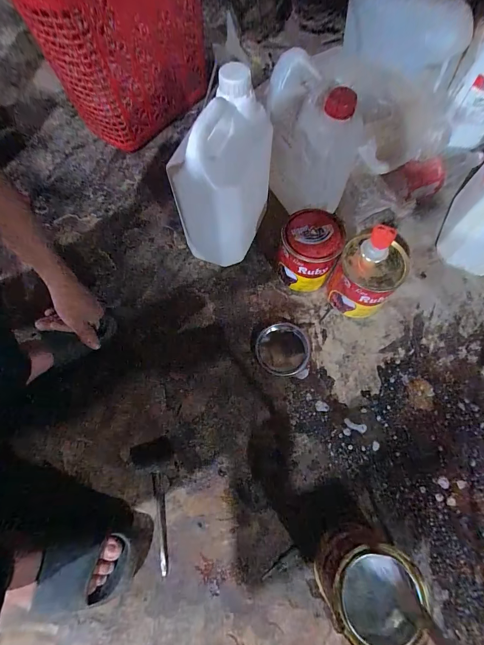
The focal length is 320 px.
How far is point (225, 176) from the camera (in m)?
0.49
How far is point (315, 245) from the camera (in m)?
0.55
